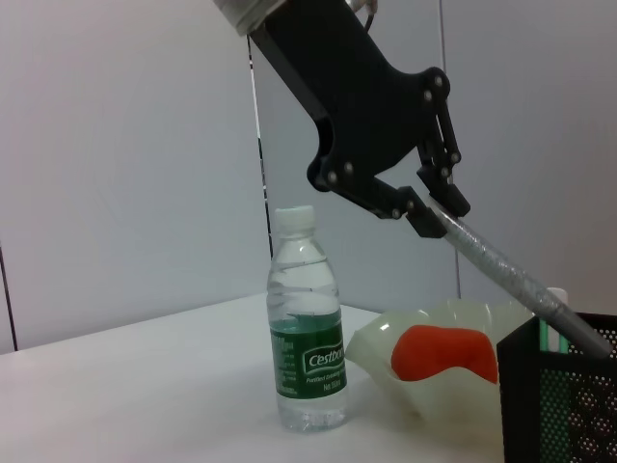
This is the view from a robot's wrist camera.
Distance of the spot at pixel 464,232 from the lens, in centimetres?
32.2 centimetres
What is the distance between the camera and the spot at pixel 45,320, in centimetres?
83.2 centimetres
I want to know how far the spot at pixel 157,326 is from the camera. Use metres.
0.847 metres
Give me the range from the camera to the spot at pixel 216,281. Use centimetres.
96.1 centimetres
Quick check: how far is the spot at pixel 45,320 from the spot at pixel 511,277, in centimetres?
71.7 centimetres
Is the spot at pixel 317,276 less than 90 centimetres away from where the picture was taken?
yes
